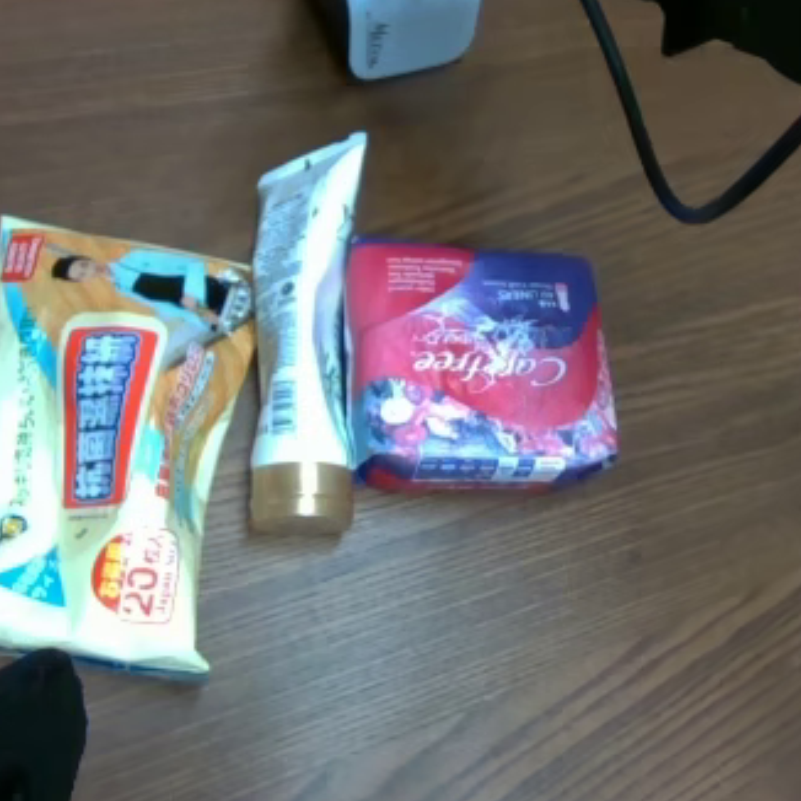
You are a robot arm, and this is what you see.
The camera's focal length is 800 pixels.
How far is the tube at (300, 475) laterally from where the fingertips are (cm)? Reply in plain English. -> The lateral shift required before the jaws line up with the tube at (300, 475) is 8.3 centimetres to the left.
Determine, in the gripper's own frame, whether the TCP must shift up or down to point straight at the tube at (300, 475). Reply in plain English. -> To aim directly at the tube at (300, 475), the end effector must shift, in its own frame, down.
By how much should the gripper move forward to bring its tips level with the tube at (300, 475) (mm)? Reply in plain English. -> The approach-axis offset between the TCP and the tube at (300, 475) is 238 millimetres.
